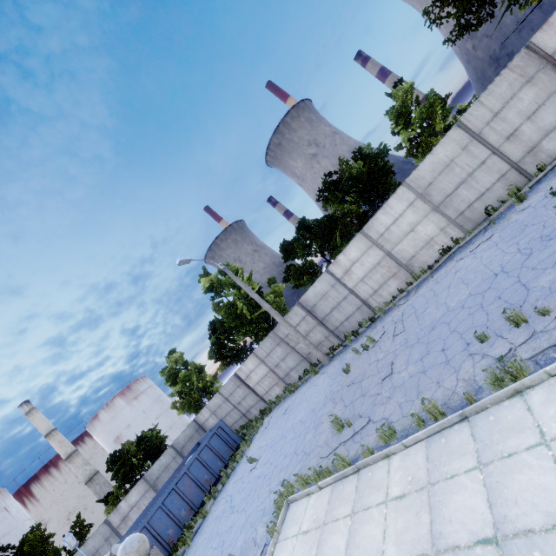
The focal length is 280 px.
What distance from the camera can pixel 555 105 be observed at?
1013cm

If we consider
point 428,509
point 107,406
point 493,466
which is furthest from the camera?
point 107,406

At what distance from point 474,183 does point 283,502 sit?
45.9 feet

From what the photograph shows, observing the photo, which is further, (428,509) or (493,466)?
(428,509)

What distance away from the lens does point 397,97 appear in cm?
1564

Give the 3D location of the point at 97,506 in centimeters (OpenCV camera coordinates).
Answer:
(-4308, 5450, 6644)

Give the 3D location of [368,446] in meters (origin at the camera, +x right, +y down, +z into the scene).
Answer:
(2.19, 4.05, 6.70)

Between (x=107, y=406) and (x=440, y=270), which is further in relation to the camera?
(x=107, y=406)

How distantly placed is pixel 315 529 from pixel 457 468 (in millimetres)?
3860

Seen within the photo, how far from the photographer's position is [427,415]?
6125 millimetres

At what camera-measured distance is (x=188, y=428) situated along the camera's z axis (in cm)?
2519

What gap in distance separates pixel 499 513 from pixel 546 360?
258 cm

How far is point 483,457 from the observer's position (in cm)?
438

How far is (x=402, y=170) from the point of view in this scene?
77.5 m

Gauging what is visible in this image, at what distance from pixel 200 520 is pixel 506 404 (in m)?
16.5

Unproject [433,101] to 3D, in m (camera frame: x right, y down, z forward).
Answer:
(8.41, -9.53, 14.99)

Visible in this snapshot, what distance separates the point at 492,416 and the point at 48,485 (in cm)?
9575

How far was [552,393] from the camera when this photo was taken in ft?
13.8

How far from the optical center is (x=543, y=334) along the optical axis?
5.14 metres

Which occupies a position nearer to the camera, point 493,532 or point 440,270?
point 493,532

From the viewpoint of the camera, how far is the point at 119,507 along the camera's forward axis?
19.2 meters

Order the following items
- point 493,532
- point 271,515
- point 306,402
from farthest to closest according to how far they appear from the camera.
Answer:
point 306,402
point 271,515
point 493,532

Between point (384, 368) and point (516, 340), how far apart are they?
4642 mm
